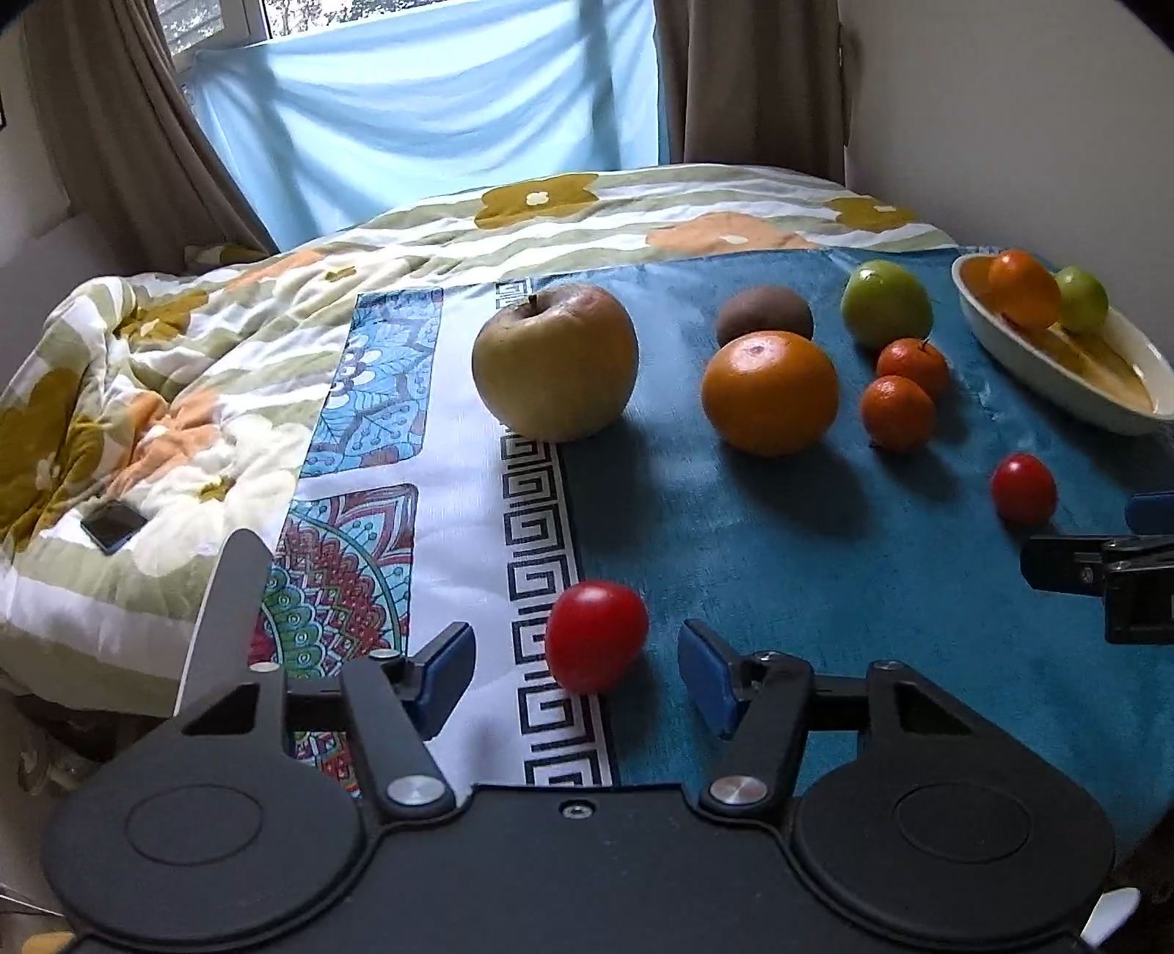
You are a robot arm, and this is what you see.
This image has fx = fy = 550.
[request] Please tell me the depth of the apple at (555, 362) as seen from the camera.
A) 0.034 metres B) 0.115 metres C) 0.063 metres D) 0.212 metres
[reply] D
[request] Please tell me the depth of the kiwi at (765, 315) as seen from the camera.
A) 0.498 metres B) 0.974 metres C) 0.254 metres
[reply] C
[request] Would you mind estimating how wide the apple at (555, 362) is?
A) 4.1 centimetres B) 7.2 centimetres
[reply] B
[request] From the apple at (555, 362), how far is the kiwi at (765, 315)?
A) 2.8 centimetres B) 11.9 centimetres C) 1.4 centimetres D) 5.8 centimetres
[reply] B
